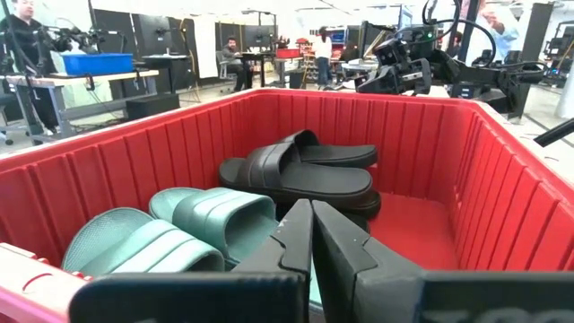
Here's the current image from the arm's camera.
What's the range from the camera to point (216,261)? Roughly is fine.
272 mm
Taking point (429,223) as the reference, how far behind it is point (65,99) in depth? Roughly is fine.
2524 mm
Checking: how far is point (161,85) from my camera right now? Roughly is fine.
4112 mm
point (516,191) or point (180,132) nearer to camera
point (516,191)
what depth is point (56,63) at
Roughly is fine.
3080 mm
